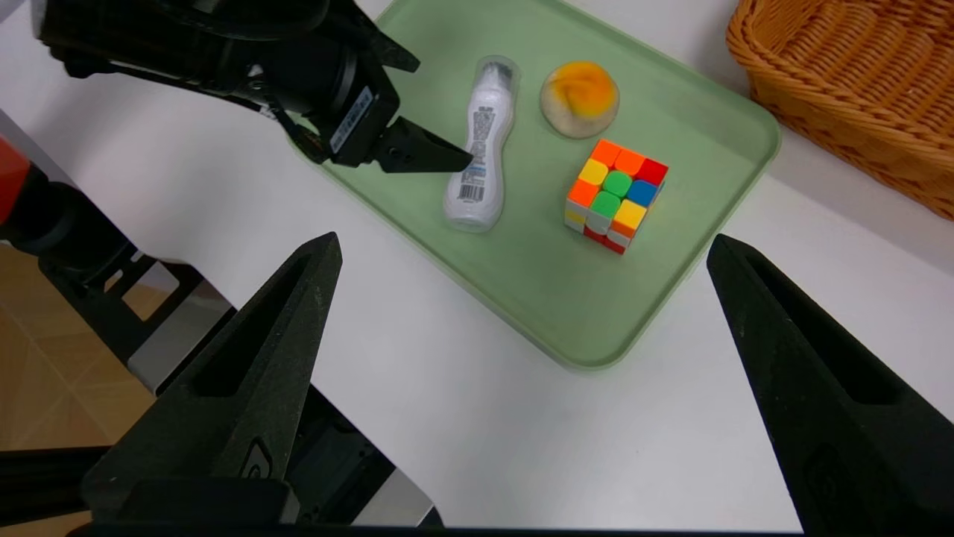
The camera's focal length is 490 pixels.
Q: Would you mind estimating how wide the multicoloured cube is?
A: About 2.2 in across.
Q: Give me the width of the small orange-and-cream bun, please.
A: Best guess: 2.5 in.
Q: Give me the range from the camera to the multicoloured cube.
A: 13.8 in or so.
